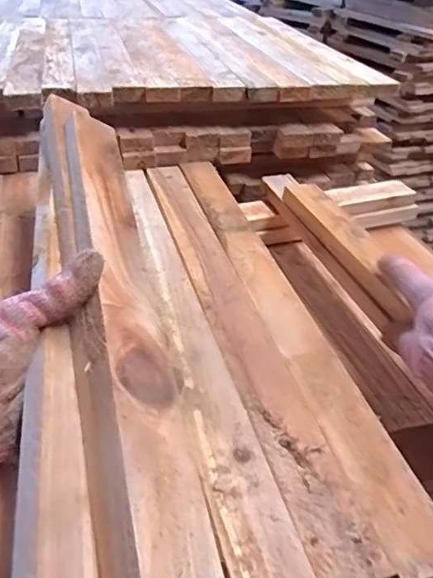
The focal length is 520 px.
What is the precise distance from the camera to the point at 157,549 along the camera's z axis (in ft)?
0.739

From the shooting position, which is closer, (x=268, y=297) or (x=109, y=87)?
(x=268, y=297)

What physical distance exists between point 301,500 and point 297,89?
1.672ft

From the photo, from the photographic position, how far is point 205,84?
2.124 feet

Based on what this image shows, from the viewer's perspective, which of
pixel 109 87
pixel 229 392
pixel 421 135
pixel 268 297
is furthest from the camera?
pixel 421 135

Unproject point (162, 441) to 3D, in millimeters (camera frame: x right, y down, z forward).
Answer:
(-27, 75, 264)

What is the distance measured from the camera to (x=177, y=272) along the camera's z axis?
47.3 centimetres

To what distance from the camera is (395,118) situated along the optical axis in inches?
72.36

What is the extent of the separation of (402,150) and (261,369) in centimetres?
174.9

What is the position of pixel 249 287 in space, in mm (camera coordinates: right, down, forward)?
(29, -3, 462)

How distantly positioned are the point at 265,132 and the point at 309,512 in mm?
500

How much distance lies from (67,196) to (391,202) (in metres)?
0.473

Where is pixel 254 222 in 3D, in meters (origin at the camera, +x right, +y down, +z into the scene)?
(0.046, -0.082, 0.632)

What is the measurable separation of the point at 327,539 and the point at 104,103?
50.8 centimetres

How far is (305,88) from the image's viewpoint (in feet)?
2.142

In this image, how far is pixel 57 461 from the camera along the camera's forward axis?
0.860ft

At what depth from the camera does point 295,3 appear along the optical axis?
2326 mm

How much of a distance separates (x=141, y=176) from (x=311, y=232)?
0.726 ft

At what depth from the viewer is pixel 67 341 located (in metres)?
0.314

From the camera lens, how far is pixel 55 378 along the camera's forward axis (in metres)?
0.292

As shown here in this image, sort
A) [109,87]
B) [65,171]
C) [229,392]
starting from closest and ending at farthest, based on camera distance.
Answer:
[229,392] → [65,171] → [109,87]

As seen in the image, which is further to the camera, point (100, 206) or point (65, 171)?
point (65, 171)

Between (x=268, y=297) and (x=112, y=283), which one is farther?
(x=268, y=297)
